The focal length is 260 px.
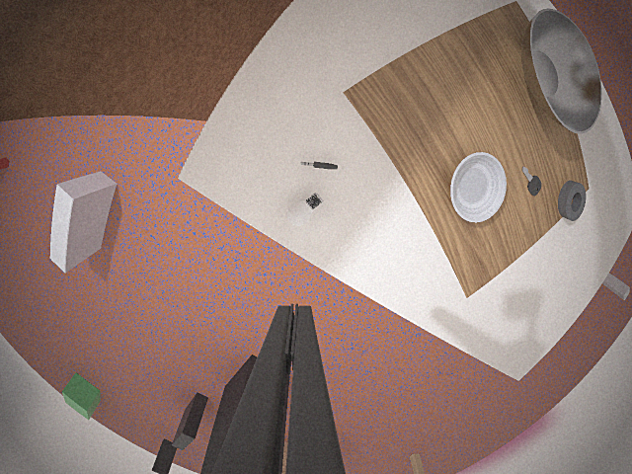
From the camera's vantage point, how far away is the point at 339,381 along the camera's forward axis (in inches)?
59.92

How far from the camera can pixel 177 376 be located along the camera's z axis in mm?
1546

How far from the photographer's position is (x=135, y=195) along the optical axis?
3.518ft

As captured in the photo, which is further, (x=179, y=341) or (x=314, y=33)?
(x=179, y=341)

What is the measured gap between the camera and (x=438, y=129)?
0.26 meters

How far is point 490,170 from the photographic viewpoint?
0.27 metres

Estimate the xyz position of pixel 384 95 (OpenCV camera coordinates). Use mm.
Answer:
(73, -151, 247)

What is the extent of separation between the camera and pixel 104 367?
5.232 feet

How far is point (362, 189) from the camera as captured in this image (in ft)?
0.94

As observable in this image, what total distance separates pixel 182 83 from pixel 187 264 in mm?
946

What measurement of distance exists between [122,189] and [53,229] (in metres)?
0.42

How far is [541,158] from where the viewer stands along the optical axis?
26.4 cm

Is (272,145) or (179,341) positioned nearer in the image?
(272,145)

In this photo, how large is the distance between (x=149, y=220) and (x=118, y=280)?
0.52 metres

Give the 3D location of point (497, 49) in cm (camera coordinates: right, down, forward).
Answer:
(22.7, -23.4, 21.5)

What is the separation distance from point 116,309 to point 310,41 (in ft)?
6.03

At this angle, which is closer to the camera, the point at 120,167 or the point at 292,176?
the point at 292,176
